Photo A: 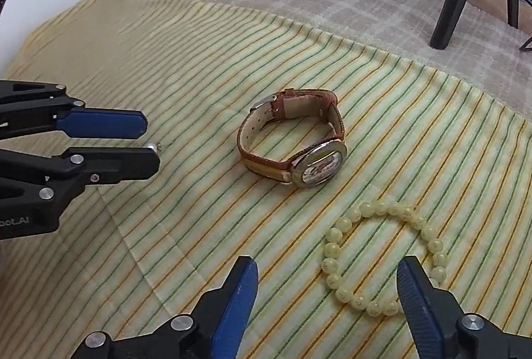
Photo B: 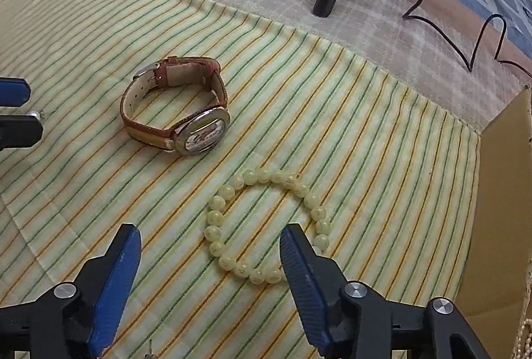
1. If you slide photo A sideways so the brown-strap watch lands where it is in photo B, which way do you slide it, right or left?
Left
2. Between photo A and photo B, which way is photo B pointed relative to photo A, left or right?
Right
